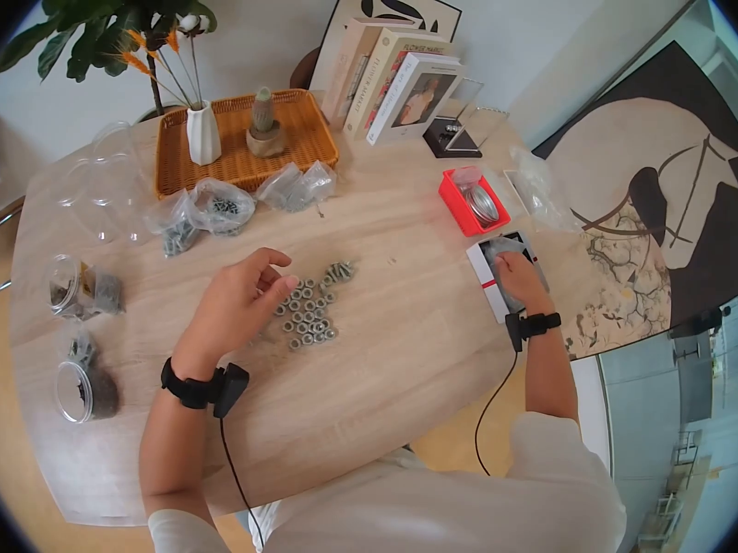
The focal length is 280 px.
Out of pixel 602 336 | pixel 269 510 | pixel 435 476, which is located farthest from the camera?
pixel 602 336

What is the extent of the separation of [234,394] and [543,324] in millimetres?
467

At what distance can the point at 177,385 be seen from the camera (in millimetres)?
225

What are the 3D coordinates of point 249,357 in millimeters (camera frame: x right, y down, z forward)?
(-169, 115, 366)

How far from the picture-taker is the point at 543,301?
1.373ft

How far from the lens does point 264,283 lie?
0.354 m

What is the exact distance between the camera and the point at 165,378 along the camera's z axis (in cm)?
22.4

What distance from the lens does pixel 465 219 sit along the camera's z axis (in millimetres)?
556

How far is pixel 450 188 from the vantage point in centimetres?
55.4

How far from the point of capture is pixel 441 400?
44.5cm

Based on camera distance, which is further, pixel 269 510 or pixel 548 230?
pixel 548 230

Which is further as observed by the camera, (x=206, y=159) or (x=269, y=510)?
(x=206, y=159)

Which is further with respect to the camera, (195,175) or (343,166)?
(343,166)

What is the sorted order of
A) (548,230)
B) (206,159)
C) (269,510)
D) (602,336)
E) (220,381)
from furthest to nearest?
(602,336)
(548,230)
(206,159)
(269,510)
(220,381)

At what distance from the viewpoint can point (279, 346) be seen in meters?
0.390

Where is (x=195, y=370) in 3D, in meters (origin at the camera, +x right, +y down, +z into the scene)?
(-0.173, 0.093, 0.232)

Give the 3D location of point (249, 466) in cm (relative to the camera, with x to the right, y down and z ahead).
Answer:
(-17.4, 27.4, 31.4)

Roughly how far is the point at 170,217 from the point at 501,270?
58.0 cm

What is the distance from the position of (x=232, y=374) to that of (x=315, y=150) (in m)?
0.451

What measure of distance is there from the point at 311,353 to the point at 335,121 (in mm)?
470

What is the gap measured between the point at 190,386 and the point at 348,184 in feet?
1.459

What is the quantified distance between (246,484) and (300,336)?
25.2cm

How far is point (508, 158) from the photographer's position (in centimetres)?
73.1
